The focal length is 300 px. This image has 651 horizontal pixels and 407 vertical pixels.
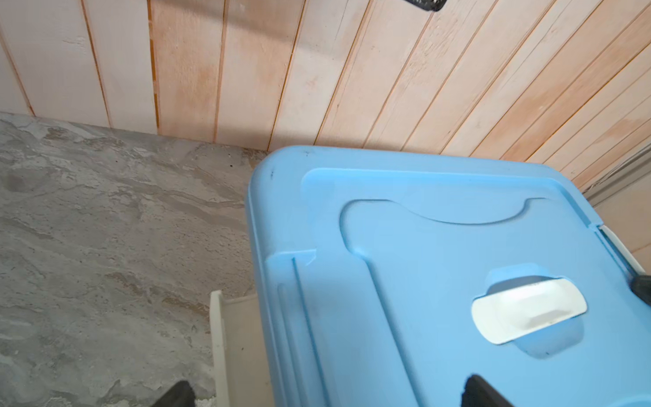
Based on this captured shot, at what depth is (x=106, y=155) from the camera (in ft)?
1.111

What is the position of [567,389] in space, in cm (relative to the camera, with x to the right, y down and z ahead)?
(13.4, 9.6, 15.5)

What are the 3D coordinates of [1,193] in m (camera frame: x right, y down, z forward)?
(-0.300, -0.008, 0.278)

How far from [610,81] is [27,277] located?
771 millimetres

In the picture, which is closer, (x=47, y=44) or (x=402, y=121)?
(x=47, y=44)

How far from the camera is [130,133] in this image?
1.207 ft

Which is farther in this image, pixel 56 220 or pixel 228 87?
pixel 228 87

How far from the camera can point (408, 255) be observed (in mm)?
169

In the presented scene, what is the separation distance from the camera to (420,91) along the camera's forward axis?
1.373 feet

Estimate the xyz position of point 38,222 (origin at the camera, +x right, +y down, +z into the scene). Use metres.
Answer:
(-0.265, 0.017, 0.274)

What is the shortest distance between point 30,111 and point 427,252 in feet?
1.408

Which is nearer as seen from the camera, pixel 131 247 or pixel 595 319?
pixel 595 319

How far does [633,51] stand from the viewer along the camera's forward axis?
0.439 m

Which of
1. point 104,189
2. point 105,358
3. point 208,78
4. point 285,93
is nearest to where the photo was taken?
point 105,358

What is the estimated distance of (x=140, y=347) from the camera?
245 mm

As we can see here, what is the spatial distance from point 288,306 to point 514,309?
5.50 inches

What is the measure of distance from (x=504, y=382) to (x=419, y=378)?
0.052 m

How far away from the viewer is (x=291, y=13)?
0.317 meters

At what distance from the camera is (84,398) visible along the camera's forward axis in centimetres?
21.4

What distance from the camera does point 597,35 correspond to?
0.408 m

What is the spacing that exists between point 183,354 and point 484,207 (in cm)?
27.6

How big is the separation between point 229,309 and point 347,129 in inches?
13.29

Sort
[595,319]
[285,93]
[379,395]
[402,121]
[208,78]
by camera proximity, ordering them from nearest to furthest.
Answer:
1. [379,395]
2. [595,319]
3. [208,78]
4. [285,93]
5. [402,121]
